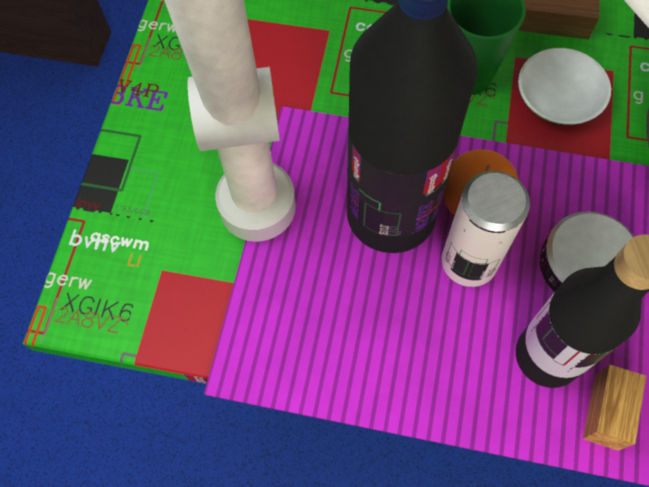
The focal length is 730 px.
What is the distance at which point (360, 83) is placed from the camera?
492 millimetres

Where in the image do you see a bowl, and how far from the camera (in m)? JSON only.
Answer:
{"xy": [565, 86], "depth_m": 0.769}

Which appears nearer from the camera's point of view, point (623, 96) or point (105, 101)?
point (623, 96)

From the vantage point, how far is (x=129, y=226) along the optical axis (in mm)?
719

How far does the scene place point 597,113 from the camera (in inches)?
28.92

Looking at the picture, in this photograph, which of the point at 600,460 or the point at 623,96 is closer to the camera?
the point at 600,460

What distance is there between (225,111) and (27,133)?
1.461 m

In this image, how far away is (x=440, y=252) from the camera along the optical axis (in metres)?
0.698

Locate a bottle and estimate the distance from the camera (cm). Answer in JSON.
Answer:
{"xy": [586, 317], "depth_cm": 50.6}

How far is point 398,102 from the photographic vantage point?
1.576 feet

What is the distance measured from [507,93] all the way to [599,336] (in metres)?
0.343

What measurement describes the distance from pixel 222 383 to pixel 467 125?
0.360 meters

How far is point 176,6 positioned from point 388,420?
1.303 feet

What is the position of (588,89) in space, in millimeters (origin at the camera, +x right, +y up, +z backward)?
(277, 161, -765)

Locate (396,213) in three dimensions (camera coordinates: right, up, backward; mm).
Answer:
(61, 25, -619)

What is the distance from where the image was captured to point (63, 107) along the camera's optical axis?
6.010ft

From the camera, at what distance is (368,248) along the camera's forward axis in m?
0.701

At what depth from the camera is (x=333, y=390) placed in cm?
64.8

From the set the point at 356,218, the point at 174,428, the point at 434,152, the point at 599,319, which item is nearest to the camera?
the point at 599,319
